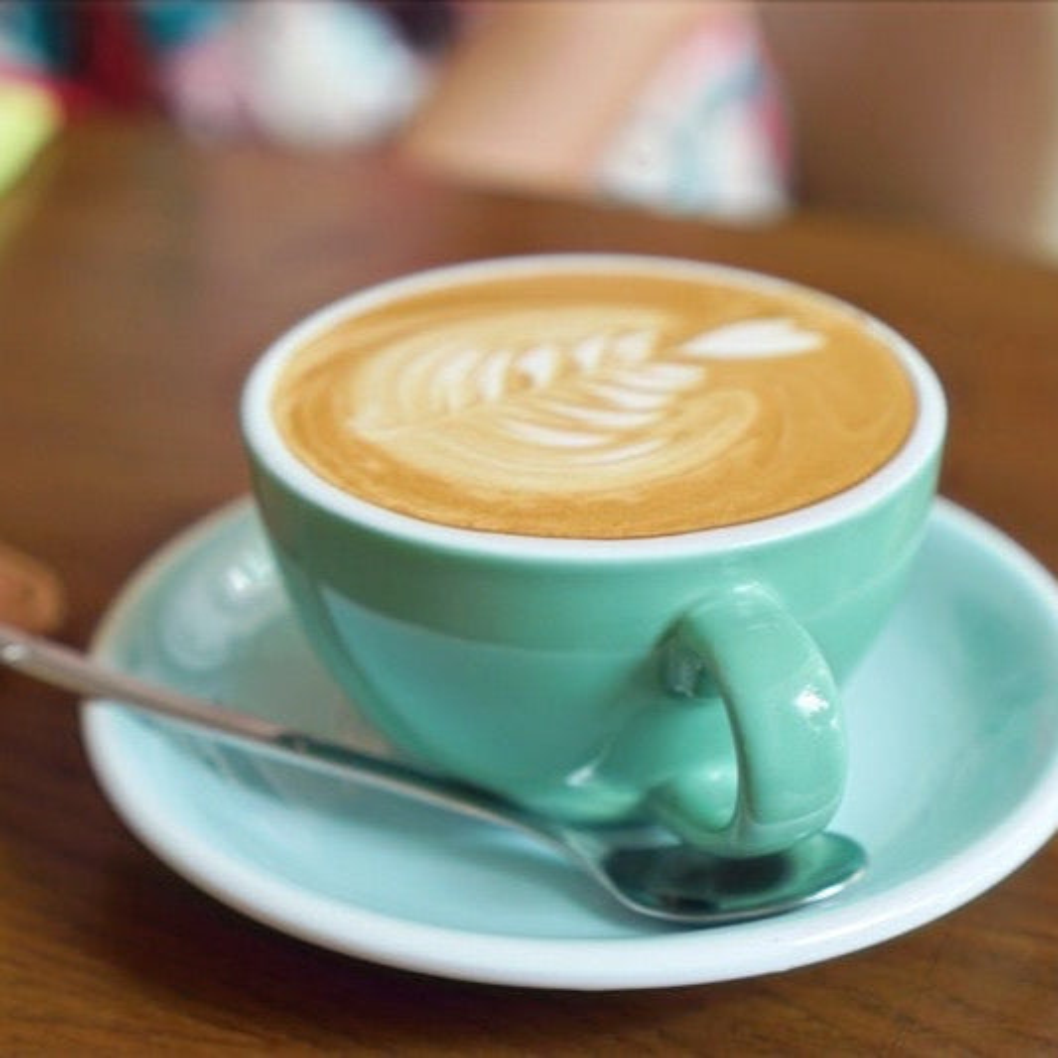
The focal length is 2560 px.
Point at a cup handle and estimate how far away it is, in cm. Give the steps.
Pixel: (761, 727)
Opposite edges: (751, 586), (763, 854)
Size in pixels = sqrt((763 - 751)^2 + (854 - 586)^2) = 268 px
Actual size ≈ 3.6 cm
Depth = focal length * actual size / size in pixels = 2560 * 3.6 / 268 = 34.4 cm
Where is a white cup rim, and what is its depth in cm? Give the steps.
Pixel: (580, 546)
Opposite edges: (241, 415), (943, 433)
Size in pixels = sqrt((943 - 241)^2 + (433 - 415)^2) = 702 px
Actual size ≈ 10.2 cm
Depth = focal length * actual size / size in pixels = 2560 * 10.2 / 702 = 37.2 cm
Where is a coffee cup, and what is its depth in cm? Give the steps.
Pixel: (600, 529)
Opposite edges: (243, 427), (886, 606)
Size in pixels = sqrt((886 - 243)^2 + (606 - 427)^2) = 667 px
Actual size ≈ 9.8 cm
Depth = focal length * actual size / size in pixels = 2560 * 9.8 / 667 = 37.6 cm
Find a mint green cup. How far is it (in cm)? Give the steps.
Pixel: (606, 624)
Opposite edges: (278, 564), (850, 665)
Size in pixels = sqrt((850 - 278)^2 + (665 - 564)^2) = 581 px
Actual size ≈ 8.3 cm
Depth = focal length * actual size / size in pixels = 2560 * 8.3 / 581 = 36.6 cm
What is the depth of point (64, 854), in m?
0.39
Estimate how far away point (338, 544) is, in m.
0.37
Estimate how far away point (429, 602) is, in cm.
36.2
